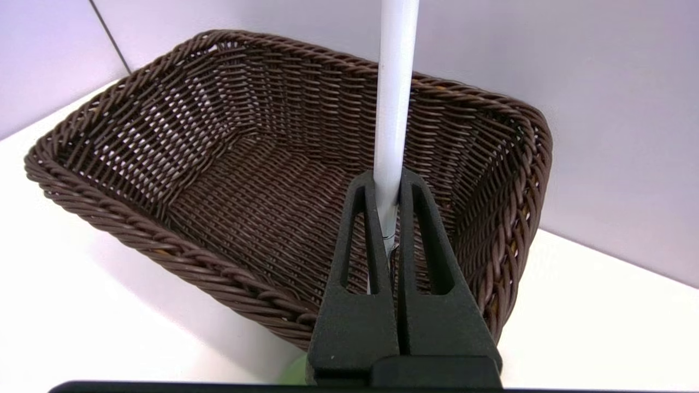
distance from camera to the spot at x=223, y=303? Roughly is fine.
16cm
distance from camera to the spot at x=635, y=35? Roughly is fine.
19cm
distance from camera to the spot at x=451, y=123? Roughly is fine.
26cm
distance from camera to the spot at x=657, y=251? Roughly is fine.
26cm
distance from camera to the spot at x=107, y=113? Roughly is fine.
26cm
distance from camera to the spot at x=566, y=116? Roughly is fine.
23cm
